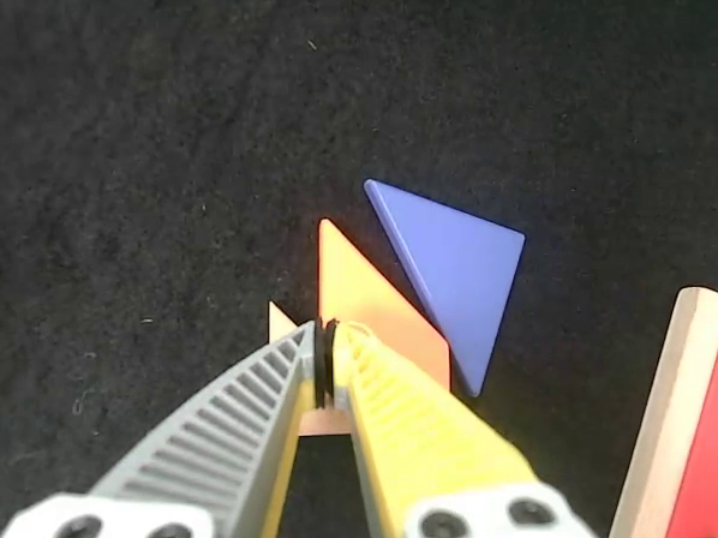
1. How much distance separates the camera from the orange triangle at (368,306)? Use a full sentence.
The distance from the camera to the orange triangle at (368,306) is 14.7 centimetres.
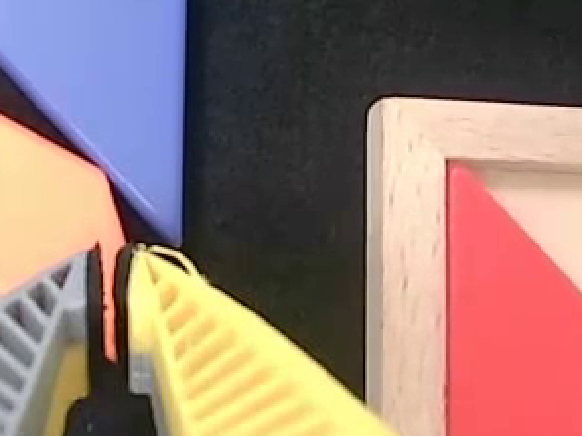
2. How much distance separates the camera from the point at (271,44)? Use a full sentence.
The distance from the camera to the point at (271,44) is 15.5 centimetres.
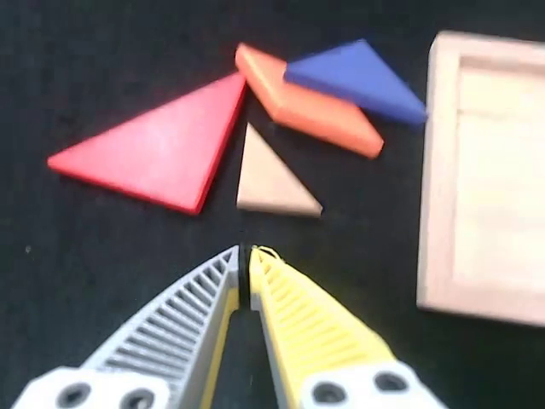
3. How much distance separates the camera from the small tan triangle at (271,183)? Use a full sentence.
The distance from the camera to the small tan triangle at (271,183) is 16.5 centimetres.
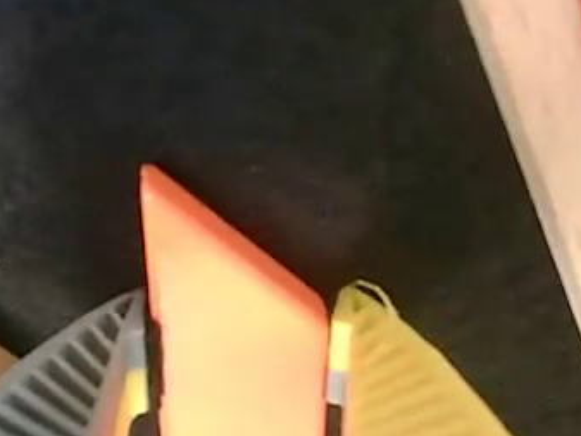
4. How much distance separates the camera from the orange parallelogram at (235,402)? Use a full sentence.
The distance from the camera to the orange parallelogram at (235,402) is 11.8 centimetres.
